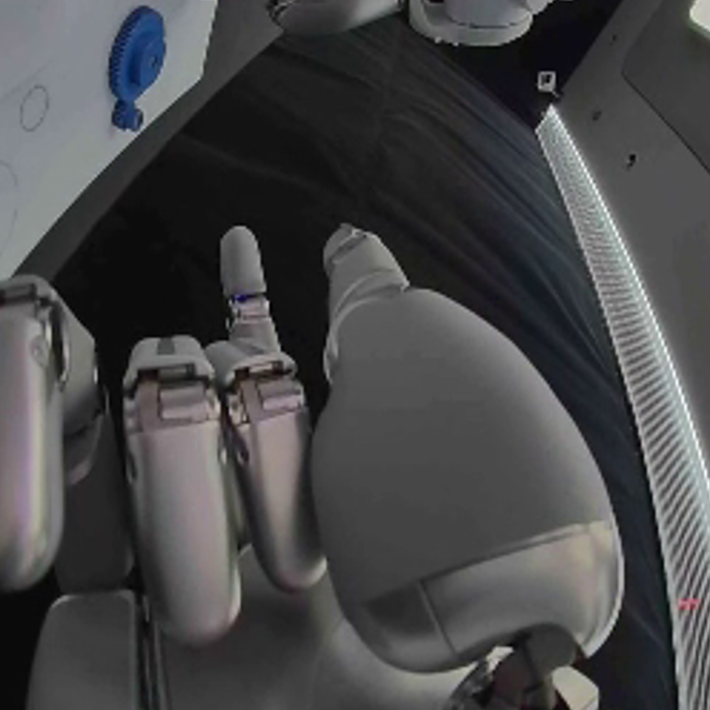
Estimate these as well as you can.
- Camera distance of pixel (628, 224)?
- About 174.5 cm from the camera.
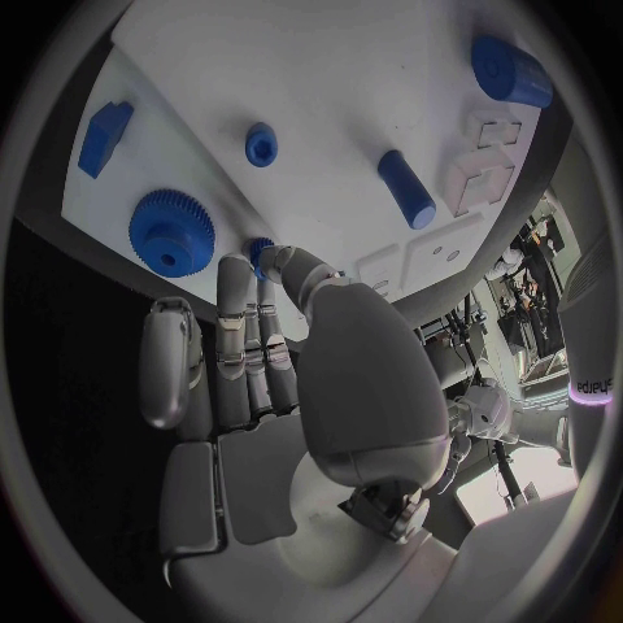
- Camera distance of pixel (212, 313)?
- About 18.9 cm from the camera.
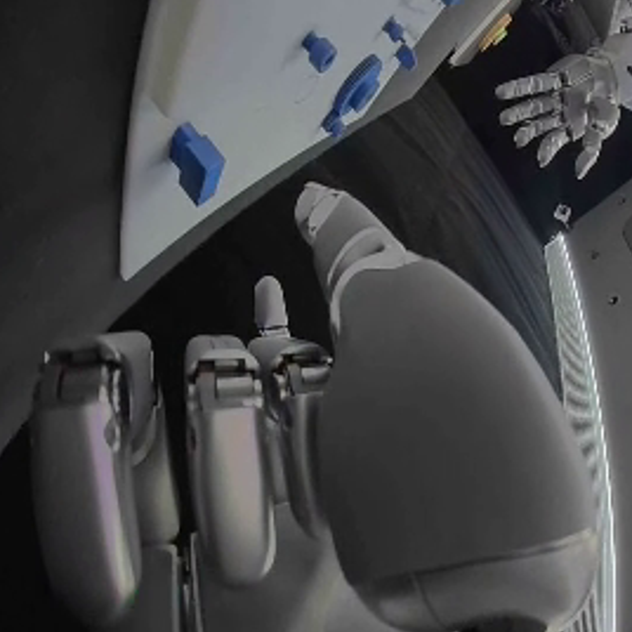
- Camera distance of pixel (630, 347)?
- About 134.8 cm from the camera.
